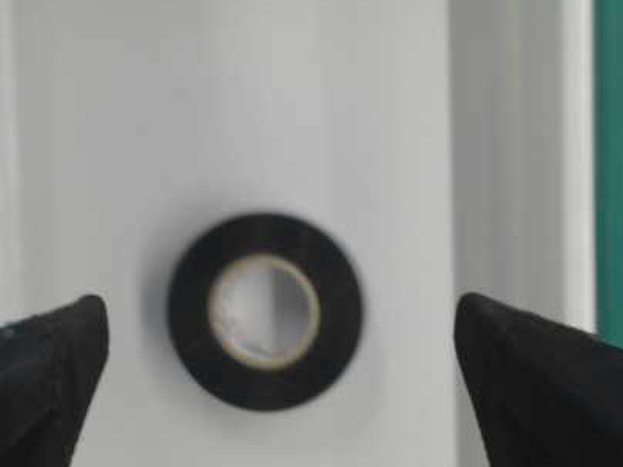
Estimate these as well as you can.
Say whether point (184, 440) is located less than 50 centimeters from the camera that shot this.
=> Yes
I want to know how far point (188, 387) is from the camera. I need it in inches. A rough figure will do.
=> 14 inches
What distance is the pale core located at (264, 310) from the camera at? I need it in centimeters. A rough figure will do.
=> 34 centimeters
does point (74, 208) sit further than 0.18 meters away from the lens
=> Yes
